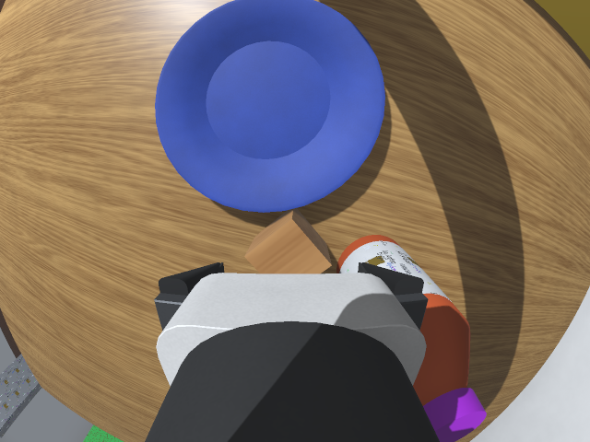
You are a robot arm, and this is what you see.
So is the block @ (289,247) further from the camera than 9.1 cm, would you say? -> yes
Need the farther of the plate @ (269,103) and the bottle @ (442,340) from the camera. -> plate
camera to the spot at pixel (160,197) distance pls
(Unit: centimetres) Digits only. -> 19.4
how much further is the spot at pixel (175,221) than the spot at pixel (386,52) from the cam
(Unit: centimetres) Digits only. -> 4.3
How far does the spot at pixel (167,88) lie from the point of view of this shot? (Unit: centimetres) Digits only. -> 15.2
Distance from camera to the spot at pixel (280,213): does it exceed 30 cm? -> no
